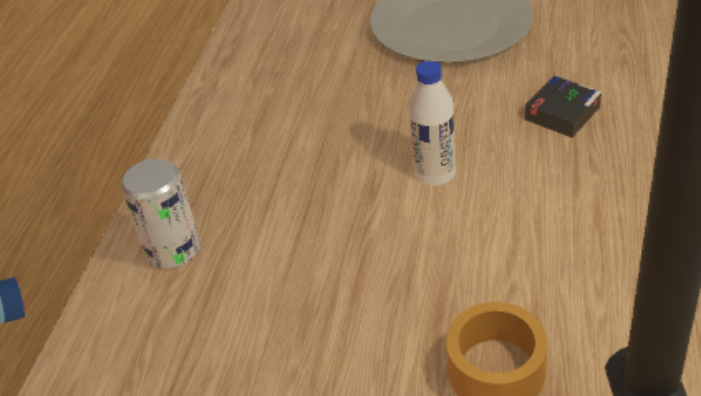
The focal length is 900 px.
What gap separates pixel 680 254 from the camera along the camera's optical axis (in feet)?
1.983

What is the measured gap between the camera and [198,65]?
1.401 meters

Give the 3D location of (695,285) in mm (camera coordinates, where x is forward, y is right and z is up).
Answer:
(631, 243, -62)

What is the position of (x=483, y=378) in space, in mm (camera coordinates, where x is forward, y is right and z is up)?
(873, 127, -173)

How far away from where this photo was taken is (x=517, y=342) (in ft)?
3.115

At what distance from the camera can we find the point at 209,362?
3.231ft

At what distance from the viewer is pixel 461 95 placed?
4.194 ft

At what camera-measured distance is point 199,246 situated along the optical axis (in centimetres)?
110.5

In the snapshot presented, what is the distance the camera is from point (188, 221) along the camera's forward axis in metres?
1.064

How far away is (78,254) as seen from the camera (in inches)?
98.08
